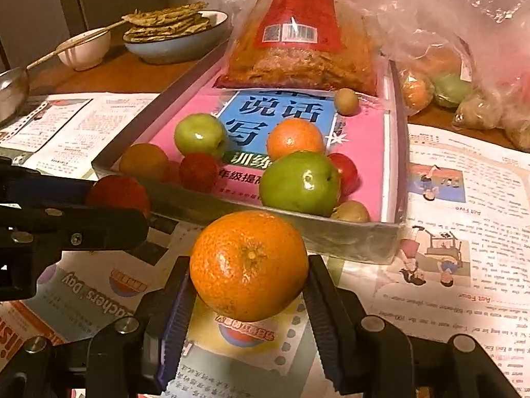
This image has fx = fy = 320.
Suppose we store range-from-camera for the red round fruit at (198, 167) and the mandarin at (250, 262). Which gets the maximum of the two ranges, the mandarin at (250, 262) or the red round fruit at (198, 167)? Answer: the red round fruit
Sweeping your eyes left to right across the picture, which one do you see second, the newspaper at (505, 258) or the red round fruit at (198, 167)? Answer: the newspaper
To keep a tool well away from the green fruit at (304, 181), on which side of the newspaper at (505, 258) should it wait, right or left in the image? Answer: right
A curtain drawn across the picture starting from the right side would cover which first, the green fruit at (304, 181) or the red round fruit at (198, 167)? Answer: the green fruit
If a horizontal line swept up the image from its bottom edge, which would it touch first, the green fruit at (304, 181) or the mandarin at (250, 262)? Answer: the mandarin
